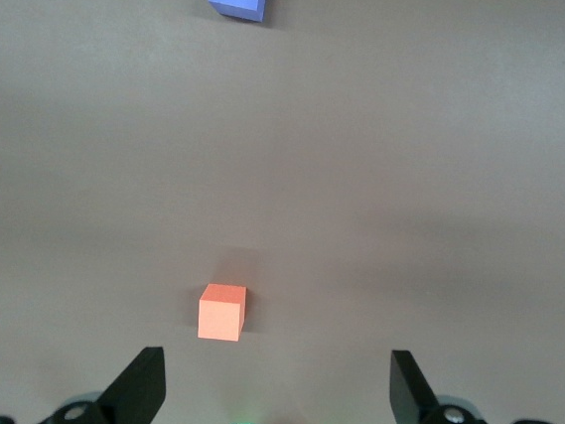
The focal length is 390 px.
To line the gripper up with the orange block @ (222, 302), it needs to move 10.6 cm to the left.
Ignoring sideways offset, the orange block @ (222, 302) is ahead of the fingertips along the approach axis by 38.3 cm.
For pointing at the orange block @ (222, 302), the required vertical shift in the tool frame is down.
